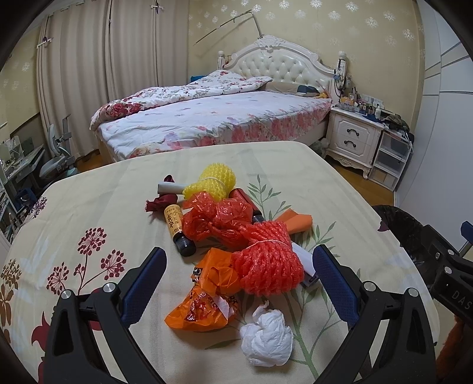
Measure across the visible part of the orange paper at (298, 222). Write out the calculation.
Physical span ≈ 3.6 cm
Edge pixels: (285, 210), (306, 230)
Apparent span = √((306 - 285)² + (230 - 210)²) = 29 px
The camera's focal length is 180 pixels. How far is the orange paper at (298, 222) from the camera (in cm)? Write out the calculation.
Distance from the camera = focal length · physical span / apparent span = 180 · 3.6 / 29 = 22.3 cm
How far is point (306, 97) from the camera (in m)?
1.408
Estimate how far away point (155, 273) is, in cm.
9.1
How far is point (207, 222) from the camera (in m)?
0.181
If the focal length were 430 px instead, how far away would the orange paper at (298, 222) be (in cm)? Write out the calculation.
Distance from the camera = focal length · physical span / apparent span = 430 · 3.6 / 29 = 53.4 cm
